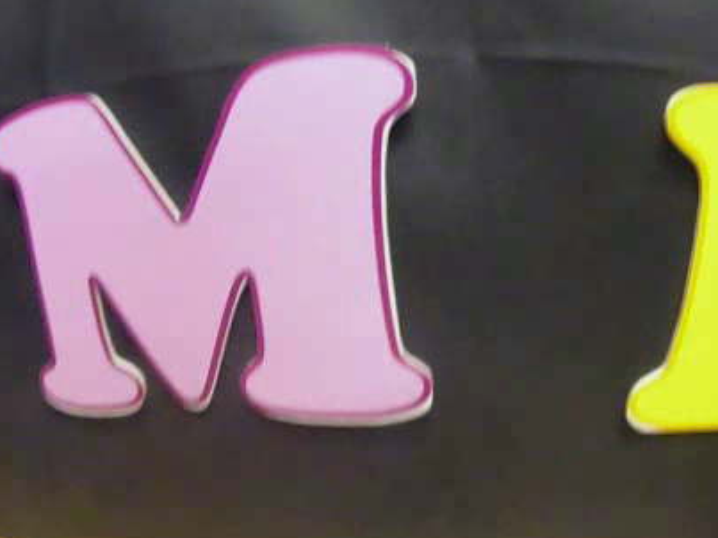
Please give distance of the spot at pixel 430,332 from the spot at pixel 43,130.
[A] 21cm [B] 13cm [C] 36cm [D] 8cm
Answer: C
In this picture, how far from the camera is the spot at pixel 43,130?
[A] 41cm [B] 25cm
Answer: A
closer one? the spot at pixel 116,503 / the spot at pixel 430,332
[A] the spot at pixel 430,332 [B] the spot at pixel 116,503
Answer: A
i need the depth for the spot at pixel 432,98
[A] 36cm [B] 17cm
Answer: A
